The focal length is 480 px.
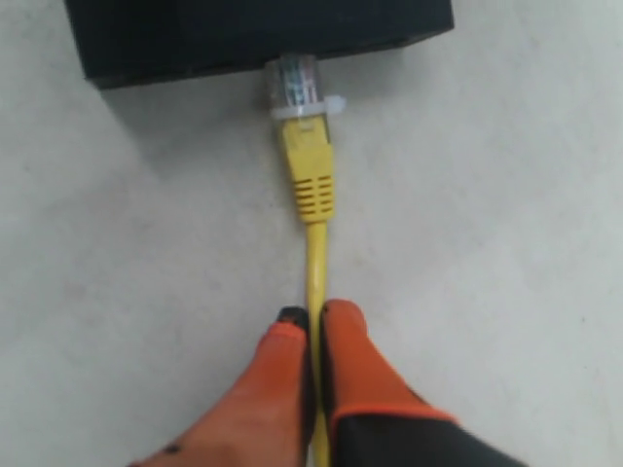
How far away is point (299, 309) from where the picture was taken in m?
0.114

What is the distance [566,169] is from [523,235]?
1.08 inches

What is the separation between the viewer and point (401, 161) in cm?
14.5

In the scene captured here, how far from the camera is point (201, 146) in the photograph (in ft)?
0.410

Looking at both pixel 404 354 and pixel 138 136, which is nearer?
pixel 138 136

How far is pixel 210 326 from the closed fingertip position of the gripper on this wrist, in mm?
31

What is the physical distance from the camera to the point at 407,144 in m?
0.144

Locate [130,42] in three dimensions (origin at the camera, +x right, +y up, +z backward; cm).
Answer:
(-3.4, 3.3, -9.3)

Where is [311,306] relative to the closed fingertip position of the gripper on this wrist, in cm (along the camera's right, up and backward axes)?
(-0.1, 0.8, -1.0)

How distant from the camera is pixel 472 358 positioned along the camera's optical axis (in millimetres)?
161

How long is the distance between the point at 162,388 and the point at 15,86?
83mm

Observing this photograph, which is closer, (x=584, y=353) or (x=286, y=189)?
(x=286, y=189)

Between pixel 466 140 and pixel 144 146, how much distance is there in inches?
3.77

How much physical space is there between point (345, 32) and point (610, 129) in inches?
4.59

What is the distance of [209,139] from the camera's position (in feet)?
0.411

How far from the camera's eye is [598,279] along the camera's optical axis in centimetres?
17.6

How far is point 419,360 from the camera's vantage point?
0.507ft

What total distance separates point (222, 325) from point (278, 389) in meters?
0.056

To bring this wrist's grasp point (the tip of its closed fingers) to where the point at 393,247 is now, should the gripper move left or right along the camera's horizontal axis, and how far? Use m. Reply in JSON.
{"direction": "right", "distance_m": 0.024}

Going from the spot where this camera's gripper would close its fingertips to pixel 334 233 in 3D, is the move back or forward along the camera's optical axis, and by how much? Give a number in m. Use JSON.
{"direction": "forward", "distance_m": 0.020}

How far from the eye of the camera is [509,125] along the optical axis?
156 mm

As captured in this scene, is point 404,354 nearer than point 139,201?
No

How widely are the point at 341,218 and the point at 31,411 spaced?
0.306 ft

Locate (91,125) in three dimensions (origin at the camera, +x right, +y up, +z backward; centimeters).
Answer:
(-5.2, 2.1, -11.6)

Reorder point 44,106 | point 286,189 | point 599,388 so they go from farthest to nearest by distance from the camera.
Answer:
1. point 599,388
2. point 286,189
3. point 44,106

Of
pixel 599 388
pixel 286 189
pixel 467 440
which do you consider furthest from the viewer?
pixel 599 388

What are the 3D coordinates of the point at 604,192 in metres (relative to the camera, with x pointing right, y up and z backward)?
(0.105, 0.008, -0.172)
